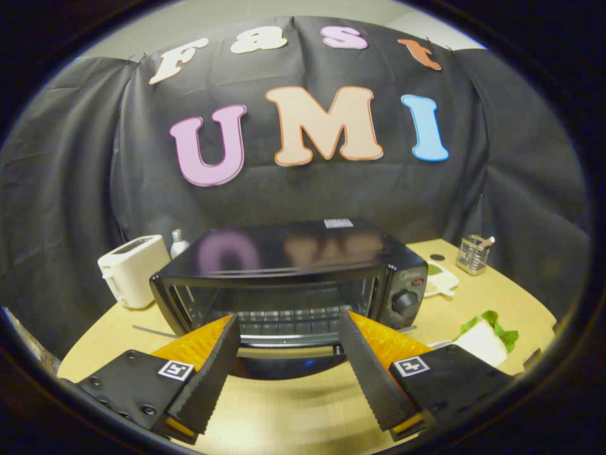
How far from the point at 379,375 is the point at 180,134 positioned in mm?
828

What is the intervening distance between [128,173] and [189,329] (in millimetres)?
788

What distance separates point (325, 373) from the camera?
226mm

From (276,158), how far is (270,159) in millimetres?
21

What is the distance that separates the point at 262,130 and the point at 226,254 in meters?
0.511

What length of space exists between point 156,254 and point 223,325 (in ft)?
1.648

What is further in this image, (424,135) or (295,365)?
(424,135)

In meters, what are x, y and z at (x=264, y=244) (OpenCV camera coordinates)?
(-0.053, 0.027, 0.285)

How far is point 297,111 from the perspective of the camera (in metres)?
0.558

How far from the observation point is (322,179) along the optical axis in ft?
2.093

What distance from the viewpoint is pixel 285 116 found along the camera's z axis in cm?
56.2

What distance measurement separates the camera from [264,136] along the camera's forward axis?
584mm

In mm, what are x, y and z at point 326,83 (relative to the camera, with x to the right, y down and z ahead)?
(86, -560, 534)

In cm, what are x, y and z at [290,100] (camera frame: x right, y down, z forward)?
(-3.5, -46.7, 54.5)

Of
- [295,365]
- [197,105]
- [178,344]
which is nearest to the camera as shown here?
[178,344]

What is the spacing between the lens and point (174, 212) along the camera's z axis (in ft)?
2.160

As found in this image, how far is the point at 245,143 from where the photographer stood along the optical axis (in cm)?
59.2

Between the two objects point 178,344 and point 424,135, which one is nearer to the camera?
point 178,344

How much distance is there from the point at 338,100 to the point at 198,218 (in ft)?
2.204

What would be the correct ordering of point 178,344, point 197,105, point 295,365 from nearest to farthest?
1. point 178,344
2. point 295,365
3. point 197,105

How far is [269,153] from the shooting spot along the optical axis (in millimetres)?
605

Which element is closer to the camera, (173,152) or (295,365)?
(295,365)

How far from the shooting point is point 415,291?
206 mm
